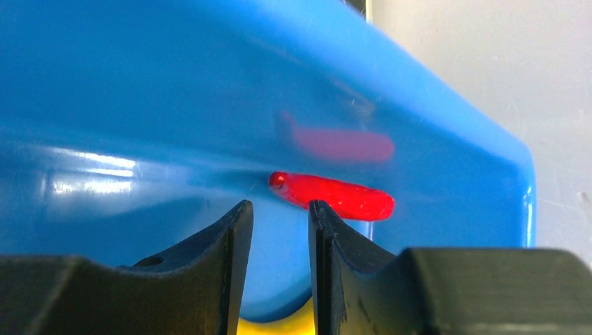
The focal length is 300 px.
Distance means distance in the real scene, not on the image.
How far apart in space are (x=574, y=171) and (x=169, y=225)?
0.287 m

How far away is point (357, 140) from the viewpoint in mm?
133

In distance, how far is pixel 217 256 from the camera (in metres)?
0.083

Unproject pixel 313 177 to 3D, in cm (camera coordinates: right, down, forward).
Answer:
(1.2, 0.5, 20.9)

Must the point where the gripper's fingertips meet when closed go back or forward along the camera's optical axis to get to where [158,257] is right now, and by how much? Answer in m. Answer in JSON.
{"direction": "back", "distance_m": 0.073}

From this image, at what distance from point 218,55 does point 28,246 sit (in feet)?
0.398

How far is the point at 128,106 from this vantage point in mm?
104

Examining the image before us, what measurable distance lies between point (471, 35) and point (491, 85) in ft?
0.162

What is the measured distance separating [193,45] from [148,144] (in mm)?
100

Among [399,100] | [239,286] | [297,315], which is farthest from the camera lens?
[297,315]

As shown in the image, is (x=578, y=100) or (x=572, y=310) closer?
(x=572, y=310)

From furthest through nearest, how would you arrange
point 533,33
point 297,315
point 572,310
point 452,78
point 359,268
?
point 452,78
point 533,33
point 297,315
point 359,268
point 572,310

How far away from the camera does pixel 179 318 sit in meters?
0.058

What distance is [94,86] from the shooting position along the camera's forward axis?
8.9cm

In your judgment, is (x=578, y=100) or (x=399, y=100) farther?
(x=578, y=100)

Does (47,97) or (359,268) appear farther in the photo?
(47,97)

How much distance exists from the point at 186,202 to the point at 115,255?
0.042 m

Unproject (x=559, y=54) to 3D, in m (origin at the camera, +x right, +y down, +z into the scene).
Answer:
(0.199, -0.088, 0.226)

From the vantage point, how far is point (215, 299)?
0.265ft

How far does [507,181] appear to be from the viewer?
20.8 centimetres

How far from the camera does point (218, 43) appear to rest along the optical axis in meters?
0.064

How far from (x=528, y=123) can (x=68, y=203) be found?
0.315m

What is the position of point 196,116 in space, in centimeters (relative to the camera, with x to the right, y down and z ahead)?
(-3.7, -2.0, 11.1)

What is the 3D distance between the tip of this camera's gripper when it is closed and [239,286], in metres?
0.044

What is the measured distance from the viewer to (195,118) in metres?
0.113

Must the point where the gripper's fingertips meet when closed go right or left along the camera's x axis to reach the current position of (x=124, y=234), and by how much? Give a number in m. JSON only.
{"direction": "left", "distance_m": 0.076}

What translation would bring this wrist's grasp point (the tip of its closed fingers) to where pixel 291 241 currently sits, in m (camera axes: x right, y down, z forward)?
(0.005, 0.034, 0.073)
